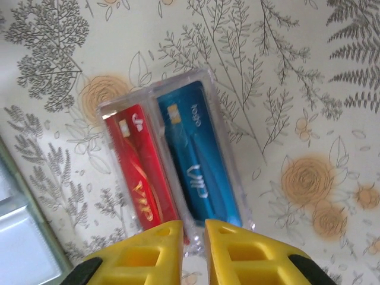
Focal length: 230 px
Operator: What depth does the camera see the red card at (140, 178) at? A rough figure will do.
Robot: Around 6 inches.
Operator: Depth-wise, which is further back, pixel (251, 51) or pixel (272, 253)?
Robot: Pixel (251, 51) is the farther one.
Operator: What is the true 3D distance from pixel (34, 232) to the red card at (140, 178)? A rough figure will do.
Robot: About 4 inches apart.
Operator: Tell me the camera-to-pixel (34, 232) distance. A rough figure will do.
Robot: I'd estimate 7 inches.
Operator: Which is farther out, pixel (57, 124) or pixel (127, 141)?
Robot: Pixel (57, 124) is further.
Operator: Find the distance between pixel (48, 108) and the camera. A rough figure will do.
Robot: It's 7 inches away.
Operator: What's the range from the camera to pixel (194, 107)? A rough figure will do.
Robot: Roughly 5 inches.
